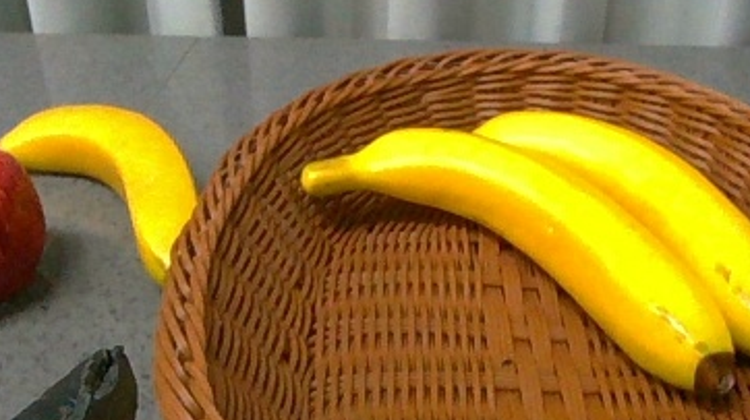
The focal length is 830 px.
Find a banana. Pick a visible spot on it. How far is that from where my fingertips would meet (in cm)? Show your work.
Where the fingertips would meet: pixel (441, 364), depth ≈ 10.0 cm
Banana: pixel (579, 236), depth ≈ 32.8 cm
Forward = object depth - fingertip depth = 32.8 - 10.0 = 22.8 cm
Right of the fingertips ≈ 7.3 cm
Down from the fingertips ≈ 0.0 cm
Total distance = sqrt(forward^2 + right^2 + down^2) = sqrt(22.8^2 + 7.3^2 + 0.0^2) = 23.9 cm
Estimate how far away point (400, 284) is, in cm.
35.5
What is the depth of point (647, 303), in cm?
29.9
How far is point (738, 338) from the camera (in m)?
0.30
